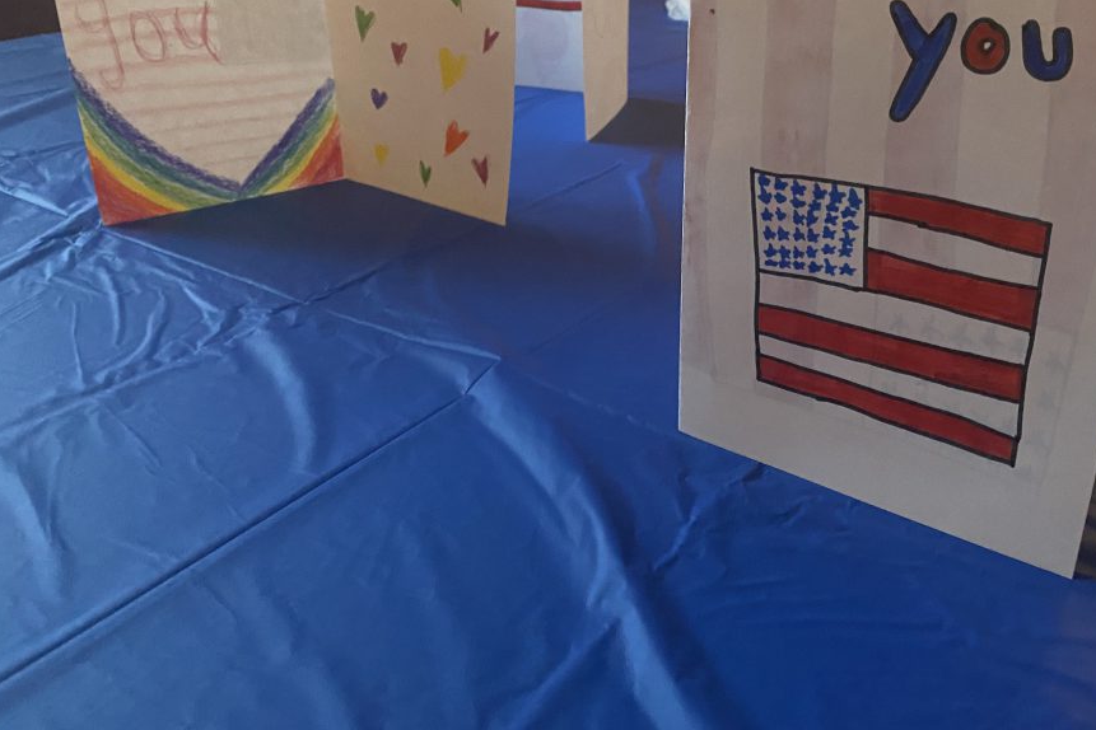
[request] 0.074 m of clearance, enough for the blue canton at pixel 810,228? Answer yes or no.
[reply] Yes
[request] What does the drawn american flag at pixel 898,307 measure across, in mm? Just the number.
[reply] 100
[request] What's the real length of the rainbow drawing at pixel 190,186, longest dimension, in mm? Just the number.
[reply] 128
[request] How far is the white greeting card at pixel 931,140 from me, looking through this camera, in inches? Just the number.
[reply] 14.6
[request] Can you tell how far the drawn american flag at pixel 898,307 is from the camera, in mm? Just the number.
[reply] 393
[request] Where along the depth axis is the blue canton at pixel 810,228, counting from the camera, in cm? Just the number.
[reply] 39.8
